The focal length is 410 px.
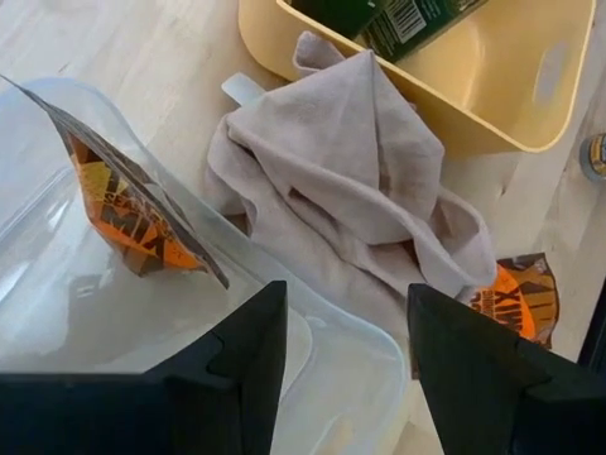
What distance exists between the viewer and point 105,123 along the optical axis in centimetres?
22.6

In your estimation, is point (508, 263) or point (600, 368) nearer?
point (508, 263)

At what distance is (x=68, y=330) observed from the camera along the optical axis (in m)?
0.213

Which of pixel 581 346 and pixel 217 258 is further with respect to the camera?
pixel 581 346

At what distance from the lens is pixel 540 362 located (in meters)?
0.064

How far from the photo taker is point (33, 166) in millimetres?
211

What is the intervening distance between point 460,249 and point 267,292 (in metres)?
0.181

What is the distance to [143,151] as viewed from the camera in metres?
0.231

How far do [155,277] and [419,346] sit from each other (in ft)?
0.576

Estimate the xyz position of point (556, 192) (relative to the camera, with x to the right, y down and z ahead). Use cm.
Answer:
(22.2, -3.0, 35.8)

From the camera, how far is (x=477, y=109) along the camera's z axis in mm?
308

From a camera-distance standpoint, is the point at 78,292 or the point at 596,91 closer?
the point at 78,292

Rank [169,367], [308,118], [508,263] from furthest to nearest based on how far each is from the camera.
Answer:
[508,263]
[308,118]
[169,367]

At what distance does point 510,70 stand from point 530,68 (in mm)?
17

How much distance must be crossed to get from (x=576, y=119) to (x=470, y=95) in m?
0.132

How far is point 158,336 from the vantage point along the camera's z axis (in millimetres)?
230

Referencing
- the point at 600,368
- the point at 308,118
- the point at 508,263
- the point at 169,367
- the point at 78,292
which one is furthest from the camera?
the point at 600,368

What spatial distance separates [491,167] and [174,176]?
0.810 feet

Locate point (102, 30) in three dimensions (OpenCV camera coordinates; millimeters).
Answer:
(-112, -110, 228)

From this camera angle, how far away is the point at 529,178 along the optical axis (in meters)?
0.347

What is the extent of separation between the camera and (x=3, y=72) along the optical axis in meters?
0.209

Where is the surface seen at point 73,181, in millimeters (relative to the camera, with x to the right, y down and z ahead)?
(-123, -25, 218)

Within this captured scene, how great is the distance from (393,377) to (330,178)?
0.558 ft
